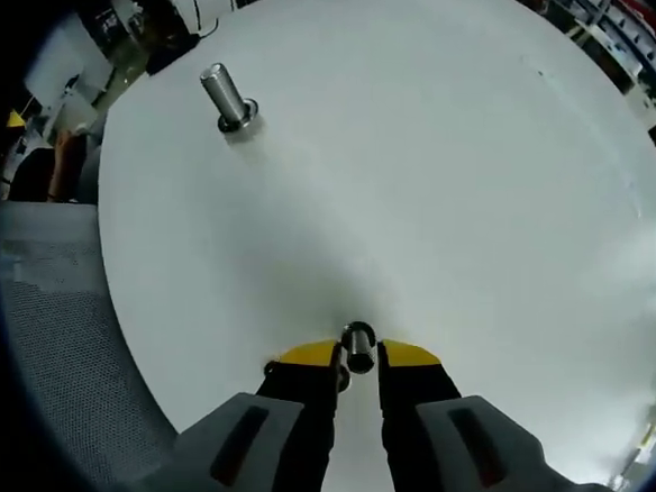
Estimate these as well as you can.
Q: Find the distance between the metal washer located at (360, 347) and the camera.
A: Approx. 10.0 cm.
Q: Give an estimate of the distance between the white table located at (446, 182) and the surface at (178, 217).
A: Approx. 20.0 cm.
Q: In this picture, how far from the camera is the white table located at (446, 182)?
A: Approx. 14.1 cm.
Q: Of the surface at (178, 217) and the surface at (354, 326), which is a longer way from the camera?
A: The surface at (178, 217).
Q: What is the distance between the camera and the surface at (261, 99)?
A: Approx. 17.6 cm.
